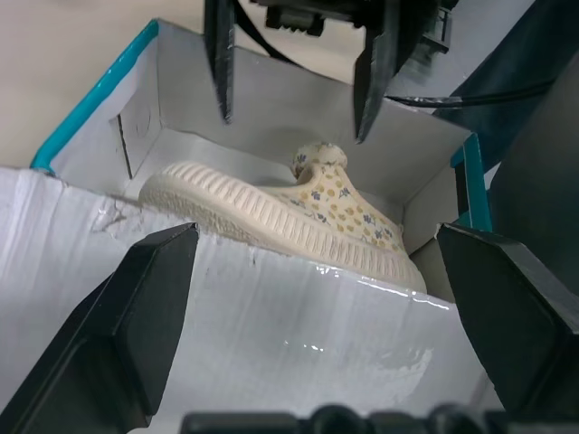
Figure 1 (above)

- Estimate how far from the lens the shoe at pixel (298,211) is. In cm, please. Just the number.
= 18.3
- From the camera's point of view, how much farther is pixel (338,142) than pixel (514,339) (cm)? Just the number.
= 17.7
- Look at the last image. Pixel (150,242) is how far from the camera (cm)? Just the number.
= 7.9
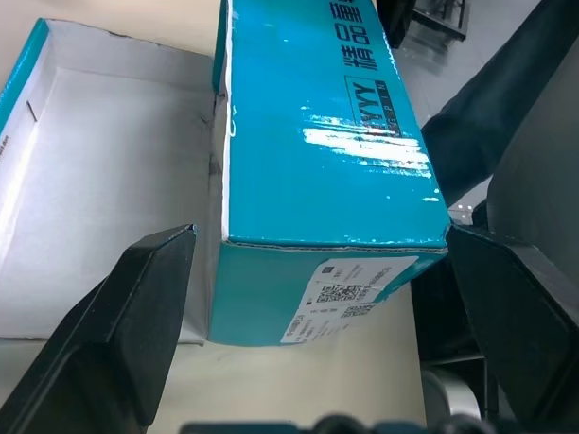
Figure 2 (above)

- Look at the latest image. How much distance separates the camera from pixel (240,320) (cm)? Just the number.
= 17.5
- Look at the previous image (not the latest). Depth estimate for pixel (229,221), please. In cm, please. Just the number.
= 16.8
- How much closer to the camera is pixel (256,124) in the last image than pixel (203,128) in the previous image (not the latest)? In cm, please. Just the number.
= 11.0
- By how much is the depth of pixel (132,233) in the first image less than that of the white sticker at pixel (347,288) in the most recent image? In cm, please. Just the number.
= 2.3
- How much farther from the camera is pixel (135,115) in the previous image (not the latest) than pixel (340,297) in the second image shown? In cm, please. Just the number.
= 4.4
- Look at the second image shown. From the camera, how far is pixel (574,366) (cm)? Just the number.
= 5.9
